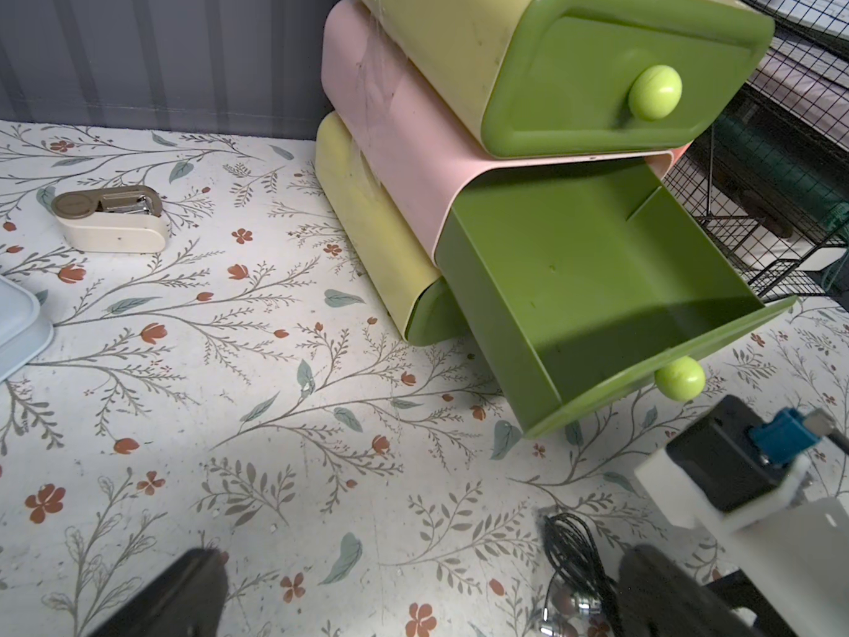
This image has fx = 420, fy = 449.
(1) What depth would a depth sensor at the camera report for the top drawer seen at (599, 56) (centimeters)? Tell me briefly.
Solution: About 19.1 centimetres from the camera.
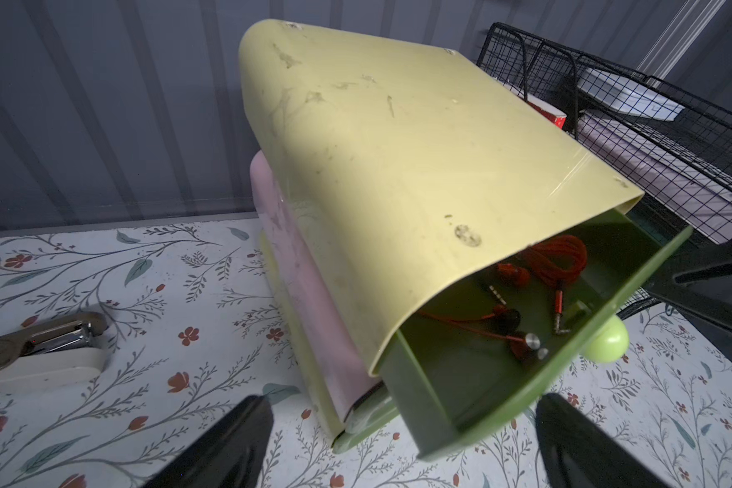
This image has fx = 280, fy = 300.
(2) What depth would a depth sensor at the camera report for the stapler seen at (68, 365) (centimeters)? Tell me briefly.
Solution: About 20.5 centimetres from the camera.
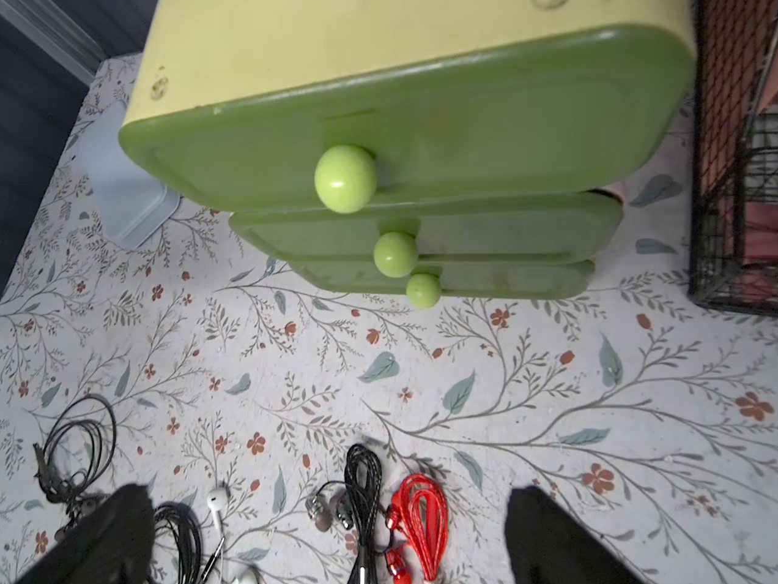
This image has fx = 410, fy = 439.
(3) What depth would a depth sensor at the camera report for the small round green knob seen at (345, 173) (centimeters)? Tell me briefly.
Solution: About 14.6 centimetres from the camera.
